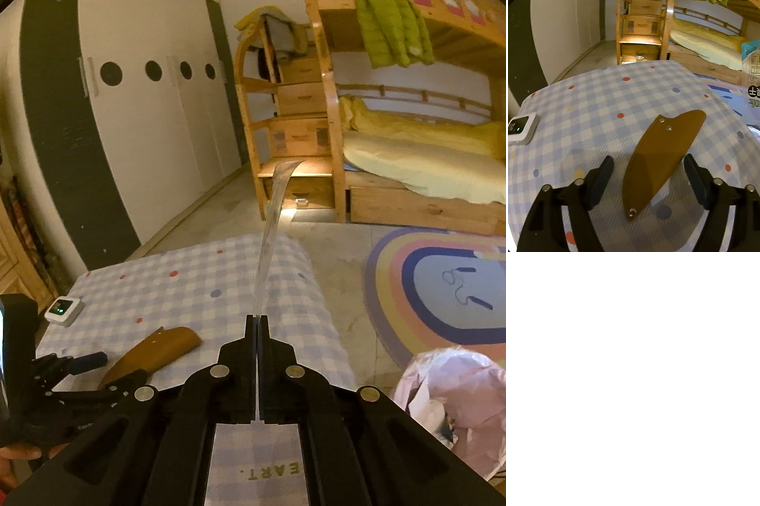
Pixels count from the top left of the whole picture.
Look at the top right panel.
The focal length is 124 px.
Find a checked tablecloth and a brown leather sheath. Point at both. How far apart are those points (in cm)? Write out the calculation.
Checked tablecloth: at (601, 103), depth ≈ 17.8 cm
Brown leather sheath: at (660, 162), depth ≈ 12.0 cm
Difference in the image plane ≈ 11.1 cm
Depth difference = 17.8 - 12.0 = 5.8 cm
Total distance = √(difference in the image plane² + depth difference²) = √(11.1² + 5.8²) = 12.5 cm
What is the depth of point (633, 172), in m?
0.114
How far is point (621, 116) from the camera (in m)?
0.164
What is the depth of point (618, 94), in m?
0.194
